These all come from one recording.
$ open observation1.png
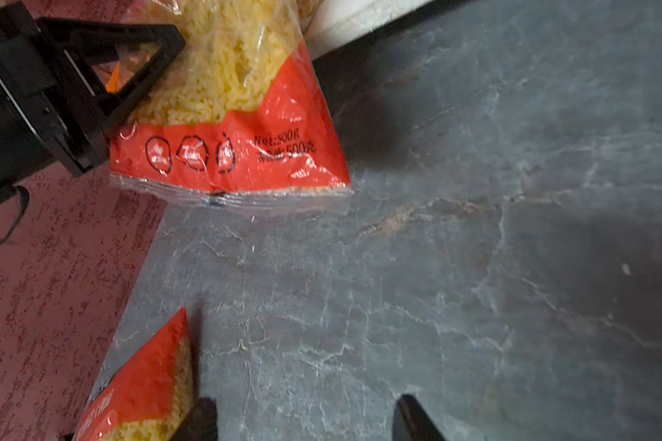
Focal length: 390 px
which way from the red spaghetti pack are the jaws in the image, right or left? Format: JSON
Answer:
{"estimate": "right"}
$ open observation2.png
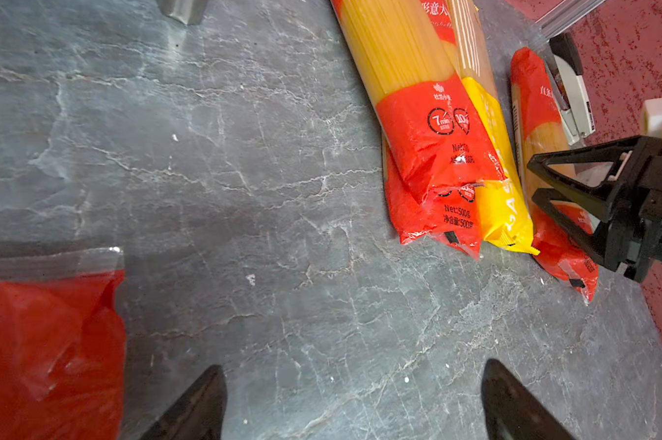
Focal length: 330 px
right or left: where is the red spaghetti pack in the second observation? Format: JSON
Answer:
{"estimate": "right"}
